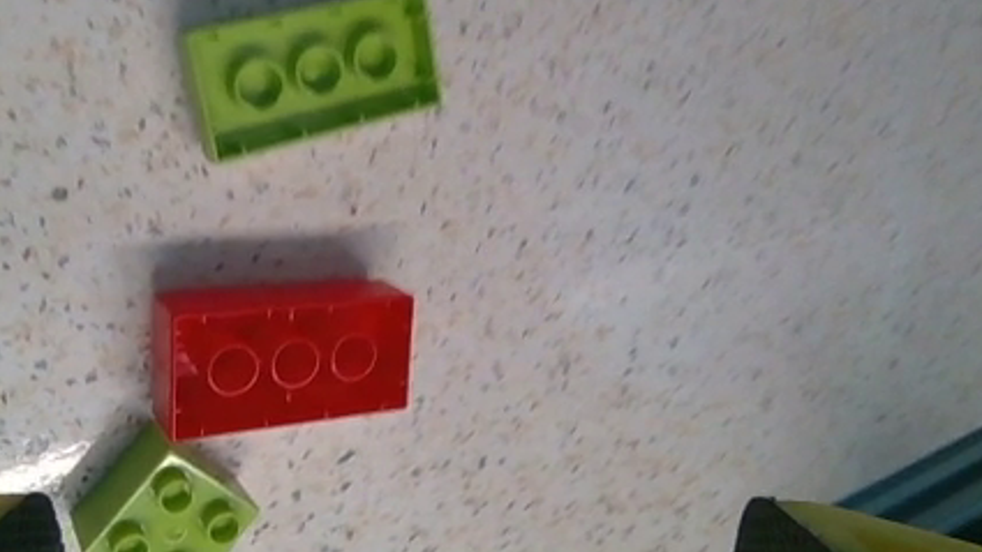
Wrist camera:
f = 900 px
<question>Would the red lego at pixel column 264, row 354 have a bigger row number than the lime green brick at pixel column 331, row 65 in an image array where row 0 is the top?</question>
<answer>Yes</answer>
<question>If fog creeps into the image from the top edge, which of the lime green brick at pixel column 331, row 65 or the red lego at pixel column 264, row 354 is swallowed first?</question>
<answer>The lime green brick</answer>
